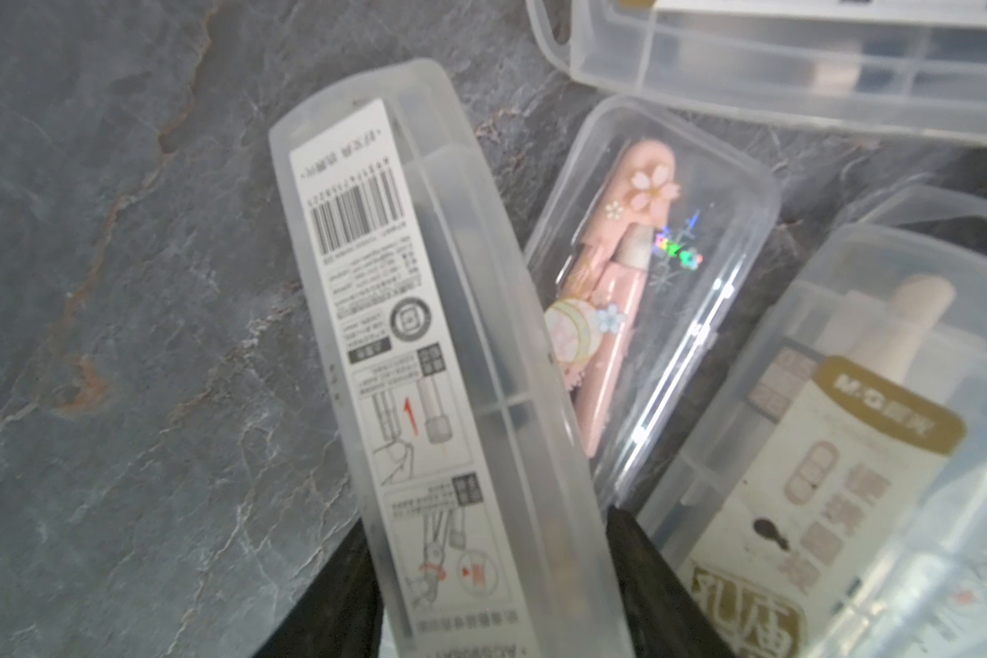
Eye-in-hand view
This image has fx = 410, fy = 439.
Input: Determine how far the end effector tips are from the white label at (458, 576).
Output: About 0.023 m from the white label at (458, 576).
